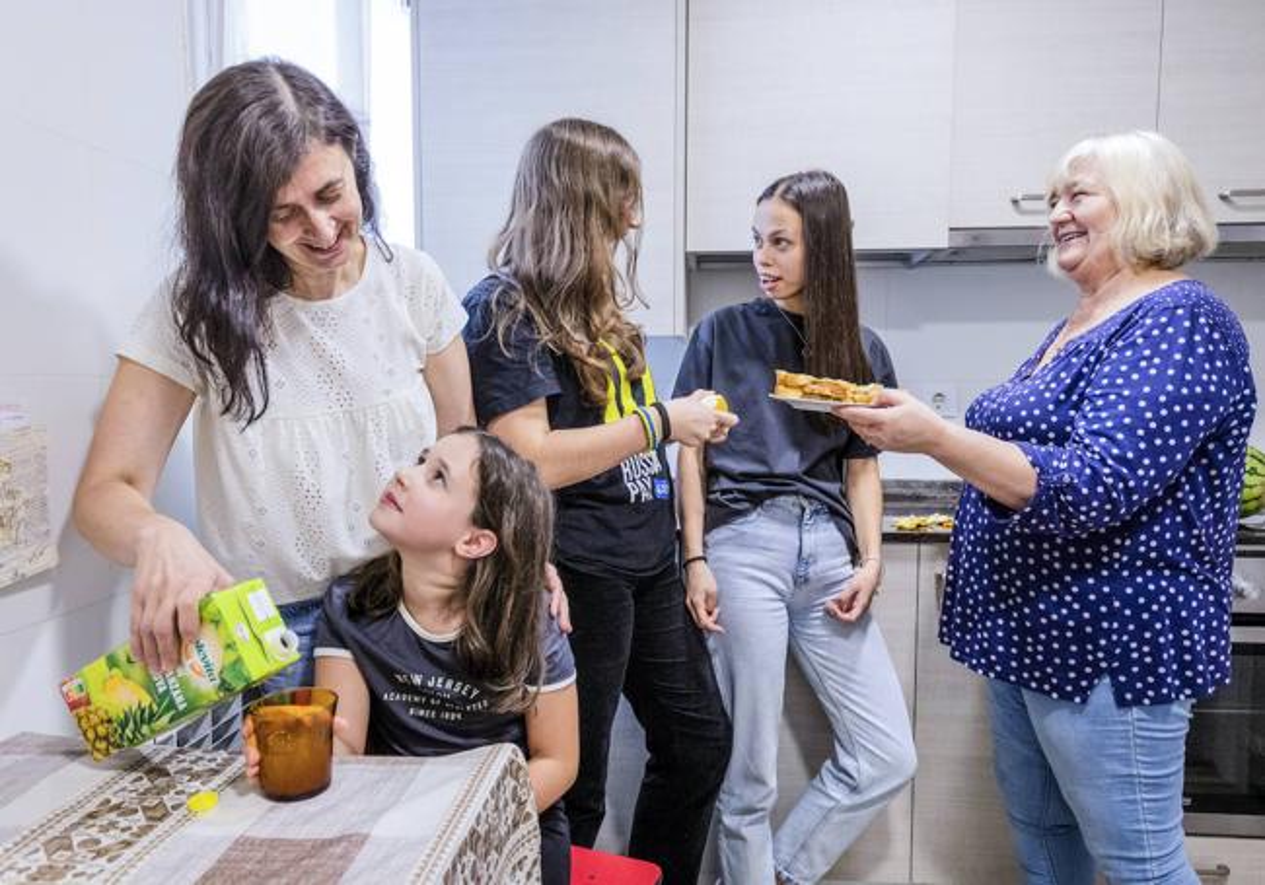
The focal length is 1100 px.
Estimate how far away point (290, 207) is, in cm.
127.8
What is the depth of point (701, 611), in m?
2.042
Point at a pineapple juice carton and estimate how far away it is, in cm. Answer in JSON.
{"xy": [191, 683], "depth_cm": 110.5}
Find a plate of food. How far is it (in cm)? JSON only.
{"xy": [822, 391], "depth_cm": 179.2}
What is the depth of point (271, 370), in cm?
134.7
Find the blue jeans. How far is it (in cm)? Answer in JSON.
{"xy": [230, 708], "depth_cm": 154.8}
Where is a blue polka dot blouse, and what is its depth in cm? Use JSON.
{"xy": [1112, 510], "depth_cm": 146.7}
